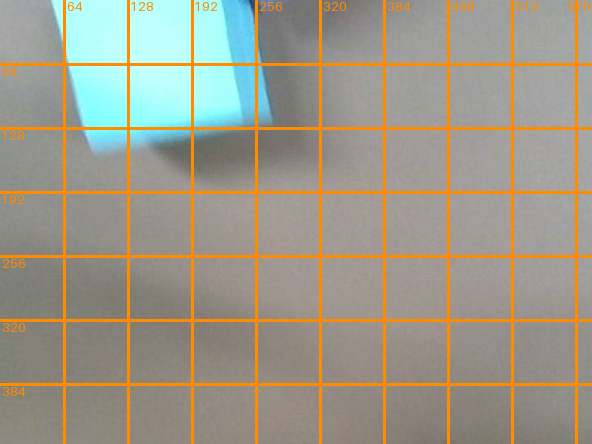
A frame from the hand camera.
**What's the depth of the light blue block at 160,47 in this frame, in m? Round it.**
0.25 metres

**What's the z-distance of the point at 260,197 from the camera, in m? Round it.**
0.31 metres

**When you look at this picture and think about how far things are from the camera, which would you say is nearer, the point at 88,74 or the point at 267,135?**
The point at 88,74

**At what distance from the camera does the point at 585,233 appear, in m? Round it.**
0.29 metres

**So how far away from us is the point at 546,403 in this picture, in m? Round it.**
0.30 metres

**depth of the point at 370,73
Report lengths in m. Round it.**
0.29 metres

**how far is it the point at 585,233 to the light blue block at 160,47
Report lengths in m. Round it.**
0.19 metres

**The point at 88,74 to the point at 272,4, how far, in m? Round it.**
0.09 metres

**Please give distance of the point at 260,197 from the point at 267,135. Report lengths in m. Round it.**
0.03 metres

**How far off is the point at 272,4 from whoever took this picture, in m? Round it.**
0.29 metres

